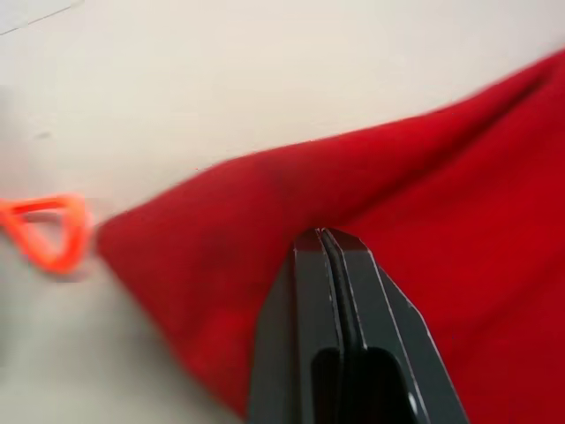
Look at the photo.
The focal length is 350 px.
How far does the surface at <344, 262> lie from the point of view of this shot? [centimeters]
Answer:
Approximately 7.0 cm
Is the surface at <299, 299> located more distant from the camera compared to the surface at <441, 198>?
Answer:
No
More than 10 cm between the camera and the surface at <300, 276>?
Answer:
No
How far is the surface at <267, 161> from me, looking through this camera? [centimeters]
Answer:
Approximately 9.6 cm
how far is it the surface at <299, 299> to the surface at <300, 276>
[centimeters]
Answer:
Approximately 0.6 cm
